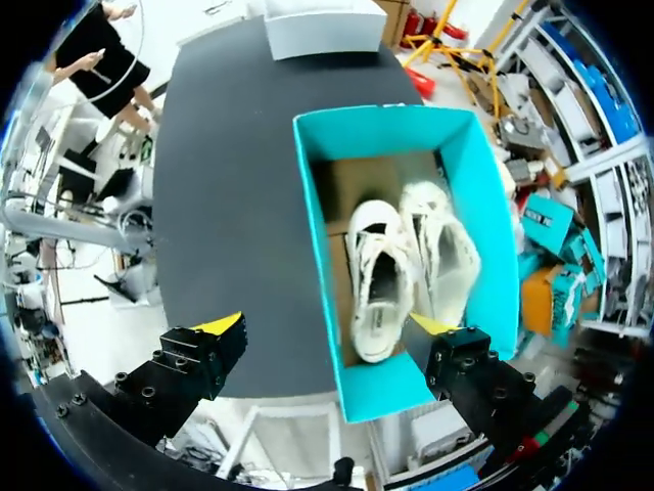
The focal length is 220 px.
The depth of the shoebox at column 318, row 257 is 21.9 centimetres.
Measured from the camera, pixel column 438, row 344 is 7.6 centimetres away.
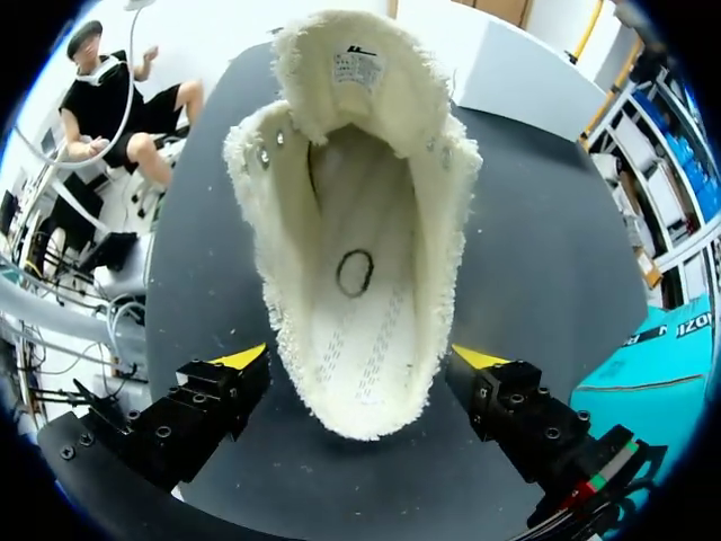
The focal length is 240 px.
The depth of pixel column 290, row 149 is 10.7 centimetres.
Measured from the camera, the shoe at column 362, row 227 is 16.0 centimetres away.
